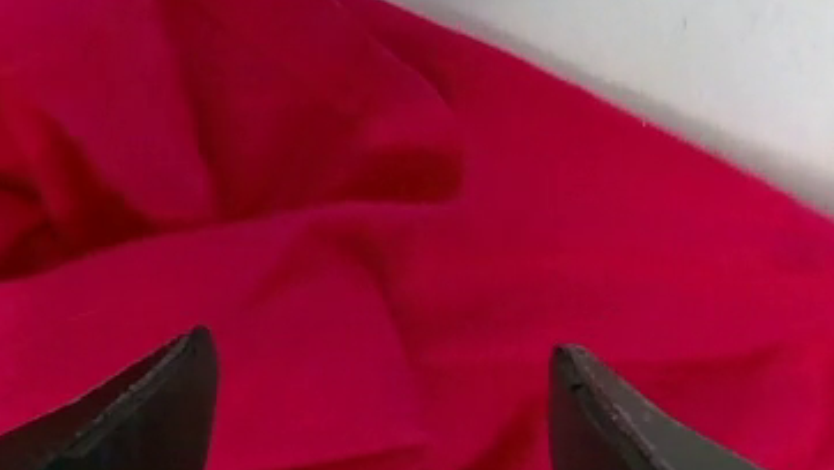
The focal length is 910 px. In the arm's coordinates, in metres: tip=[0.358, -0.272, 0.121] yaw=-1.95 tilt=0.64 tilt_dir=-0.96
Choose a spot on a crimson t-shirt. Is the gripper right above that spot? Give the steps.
Crimson t-shirt: at (261, 155)
Going straight down, the gripper lands at: (289, 244)
Gap right in the picture ≈ -0.001 m
Gap up in the picture ≈ 0.015 m
Picture right, in the arm's axes = (cos(yaw), sin(yaw)) = (cos(-1.95), sin(-1.95)) = (-0.370, -0.929)
Picture up, in the arm's axes = (-sin(yaw), cos(yaw)) = (0.929, -0.370)
Move = gap right × picture right + gap up × picture up = -0.001 × (-0.370, -0.929) + 0.015 × (0.929, -0.370) = (0.014, -0.005) m
Target = tip + move = (0.358, -0.272) + (0.014, -0.005) = (0.372, -0.277) m
Length of the move = √(0.014² + (-0.005)²) = 0.015 m
Lined up (within 0.02 m)? 0.015 < 0.02, so yes
